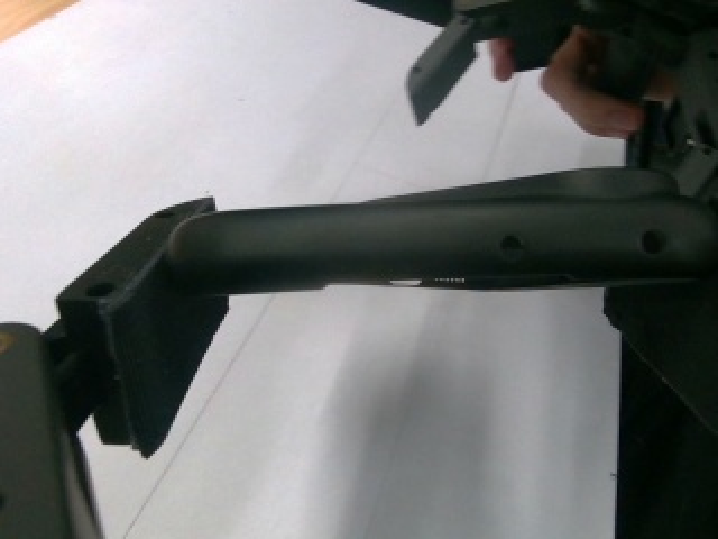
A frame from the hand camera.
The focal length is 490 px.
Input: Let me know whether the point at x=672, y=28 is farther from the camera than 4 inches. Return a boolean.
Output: True
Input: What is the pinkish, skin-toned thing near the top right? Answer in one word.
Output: Hand
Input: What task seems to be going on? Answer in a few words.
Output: Holding a smooth black object
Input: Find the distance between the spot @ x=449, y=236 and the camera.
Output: About 2.8 inches.
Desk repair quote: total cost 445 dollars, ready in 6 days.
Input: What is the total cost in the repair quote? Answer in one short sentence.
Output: The total cost is 445 dollars.
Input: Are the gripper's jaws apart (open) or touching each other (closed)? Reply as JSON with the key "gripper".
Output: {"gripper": "open"}
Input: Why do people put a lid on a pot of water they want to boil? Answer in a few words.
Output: To trap heat and boil faster
